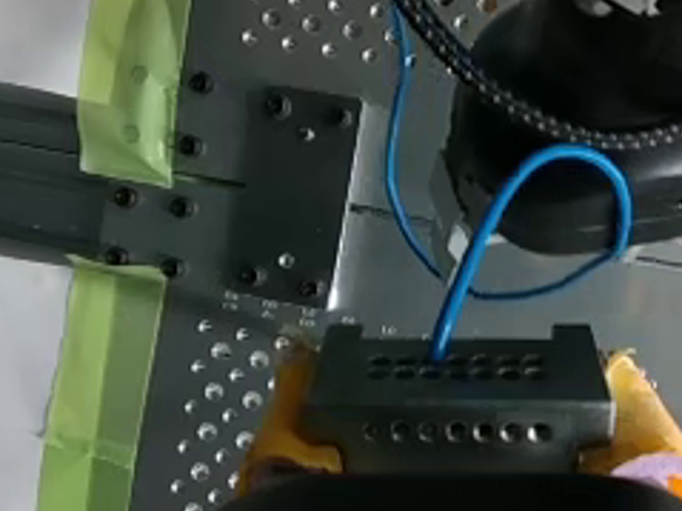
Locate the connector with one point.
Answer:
[463, 386]

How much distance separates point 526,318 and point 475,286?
0.027 m

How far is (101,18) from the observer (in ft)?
1.427

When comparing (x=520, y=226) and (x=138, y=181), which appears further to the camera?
(x=138, y=181)

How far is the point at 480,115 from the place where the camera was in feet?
0.663

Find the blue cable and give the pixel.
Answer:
(489, 224)

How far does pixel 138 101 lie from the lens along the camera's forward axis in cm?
42.8

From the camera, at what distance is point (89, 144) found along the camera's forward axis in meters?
0.441

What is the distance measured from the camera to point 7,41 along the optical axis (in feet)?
1.488

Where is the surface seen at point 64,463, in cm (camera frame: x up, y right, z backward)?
(-10.5, -13.8, -45.2)

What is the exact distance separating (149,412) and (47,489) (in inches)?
2.77

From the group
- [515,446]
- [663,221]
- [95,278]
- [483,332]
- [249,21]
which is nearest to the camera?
[515,446]

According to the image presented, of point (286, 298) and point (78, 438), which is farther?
point (78, 438)

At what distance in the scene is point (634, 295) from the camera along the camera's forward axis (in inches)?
14.25

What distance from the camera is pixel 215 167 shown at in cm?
42.3

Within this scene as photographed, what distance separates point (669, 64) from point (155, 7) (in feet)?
1.058

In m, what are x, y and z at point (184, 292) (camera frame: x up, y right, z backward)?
(-0.018, -0.075, -0.429)

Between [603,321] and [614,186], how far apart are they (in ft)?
0.626

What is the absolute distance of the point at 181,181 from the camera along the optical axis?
428 mm
